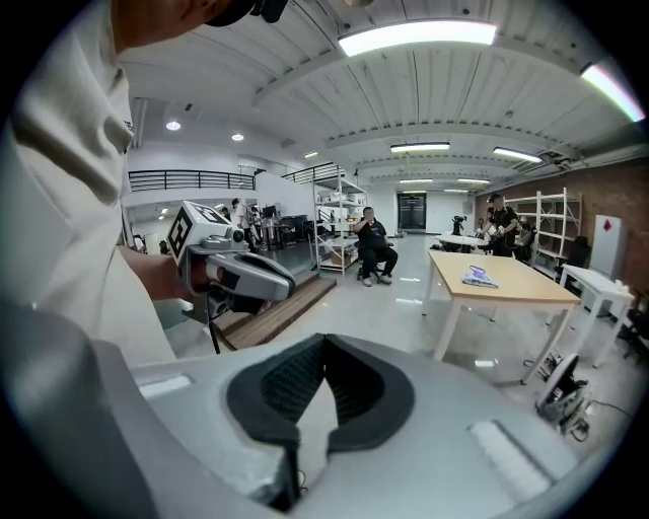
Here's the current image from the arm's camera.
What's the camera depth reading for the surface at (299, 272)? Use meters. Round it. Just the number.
2.9
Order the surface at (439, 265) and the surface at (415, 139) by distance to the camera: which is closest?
surface at (439, 265)
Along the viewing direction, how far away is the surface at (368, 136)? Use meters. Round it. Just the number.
2.6
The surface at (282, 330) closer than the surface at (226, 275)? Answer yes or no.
no
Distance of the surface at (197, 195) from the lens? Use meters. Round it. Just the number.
5.4
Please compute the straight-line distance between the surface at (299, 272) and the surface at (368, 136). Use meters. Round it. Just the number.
3.1
